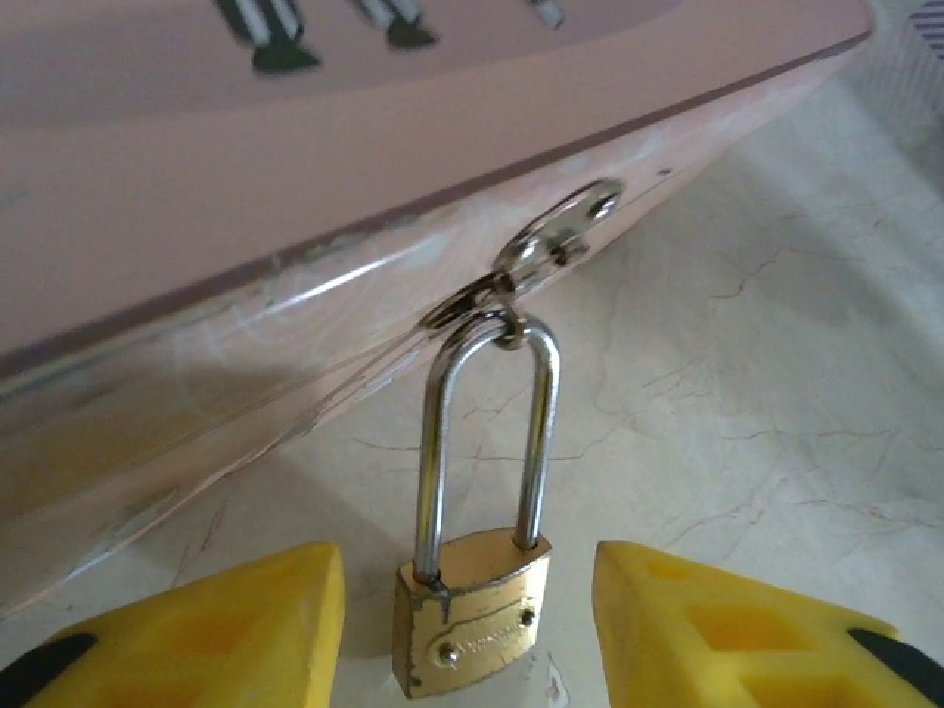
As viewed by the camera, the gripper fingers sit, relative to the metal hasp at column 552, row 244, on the left.
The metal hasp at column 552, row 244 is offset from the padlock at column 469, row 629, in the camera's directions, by 1.1 centimeters right, 6.4 centimeters up and 2.3 centimeters back.
